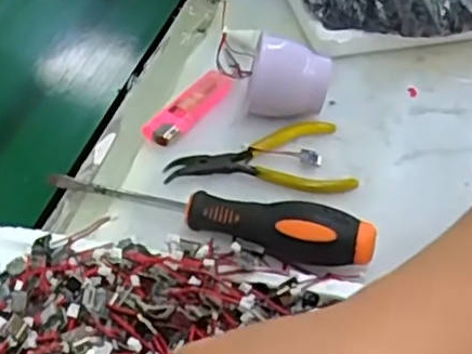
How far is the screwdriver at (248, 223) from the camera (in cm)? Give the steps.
Edge pixels: (71, 191), (371, 223)
True span across the view ≈ 17.5 cm
Span in pixels = √((371 - 71)² + (223 - 191)²) = 302 px
Focal length ≈ 670 px
Depth = focal length · true span / span in pixels = 670 · 17.5 / 302 = 38.8 cm
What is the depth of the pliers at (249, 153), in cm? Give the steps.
Edge pixels: (164, 179), (358, 180)
True span across the view ≈ 12.6 cm
Span in pixels = √((358 - 164)² + (180 - 179)²) = 194 px
Depth = focal length · true span / span in pixels = 670 · 12.6 / 194 = 43.5 cm
